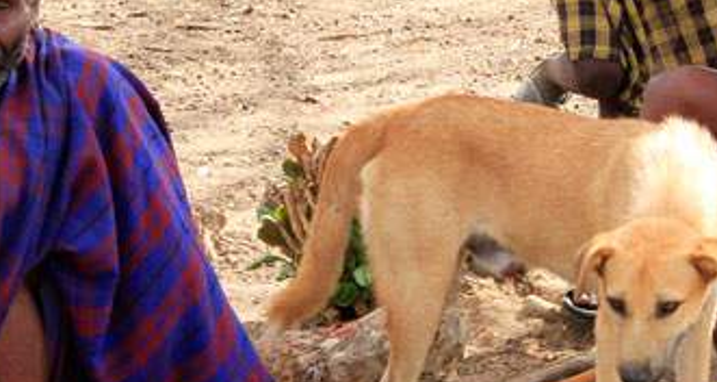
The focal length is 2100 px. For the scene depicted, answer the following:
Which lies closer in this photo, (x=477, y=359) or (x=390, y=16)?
(x=477, y=359)

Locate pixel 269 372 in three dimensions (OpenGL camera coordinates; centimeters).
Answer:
(-20, -40, -467)

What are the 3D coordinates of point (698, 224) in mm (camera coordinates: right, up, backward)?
(700, -69, -4300)

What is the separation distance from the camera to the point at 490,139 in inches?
181

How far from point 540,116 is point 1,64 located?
126cm

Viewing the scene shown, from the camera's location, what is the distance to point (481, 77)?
7684 millimetres

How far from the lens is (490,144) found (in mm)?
4596

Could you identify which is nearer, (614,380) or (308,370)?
(614,380)

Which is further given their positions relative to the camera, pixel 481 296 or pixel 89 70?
pixel 481 296

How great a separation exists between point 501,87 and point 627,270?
3.47m

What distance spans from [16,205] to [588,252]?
3.69 ft

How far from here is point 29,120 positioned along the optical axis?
399cm

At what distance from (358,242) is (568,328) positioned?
0.65 metres

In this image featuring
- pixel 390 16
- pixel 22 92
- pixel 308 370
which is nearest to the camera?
pixel 22 92

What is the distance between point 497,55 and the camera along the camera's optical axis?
26.0ft

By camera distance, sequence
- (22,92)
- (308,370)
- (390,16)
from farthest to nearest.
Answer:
(390,16) → (308,370) → (22,92)

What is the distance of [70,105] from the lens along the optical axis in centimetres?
407

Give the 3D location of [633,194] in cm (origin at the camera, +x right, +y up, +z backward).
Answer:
(58, -1, -440)

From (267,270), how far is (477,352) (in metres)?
0.89

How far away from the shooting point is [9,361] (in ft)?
13.1

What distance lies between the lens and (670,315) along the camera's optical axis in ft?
13.6

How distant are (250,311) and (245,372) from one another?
1499mm

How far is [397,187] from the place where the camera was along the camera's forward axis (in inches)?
180
